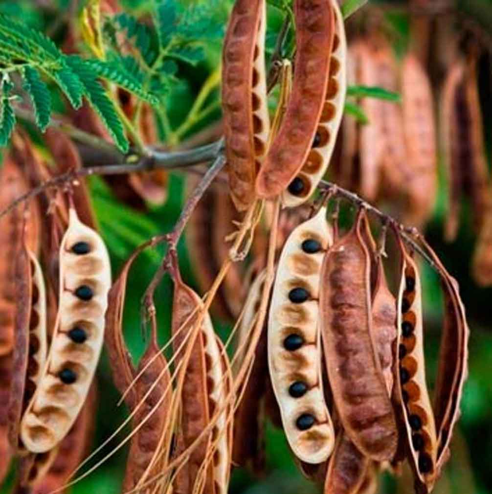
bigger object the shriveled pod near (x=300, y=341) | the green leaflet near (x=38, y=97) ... shriveled pod
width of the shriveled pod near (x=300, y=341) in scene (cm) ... 2.1
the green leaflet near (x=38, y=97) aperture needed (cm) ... 0.8
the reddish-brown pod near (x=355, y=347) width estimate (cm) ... 2.0
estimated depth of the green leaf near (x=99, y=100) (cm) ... 105.3
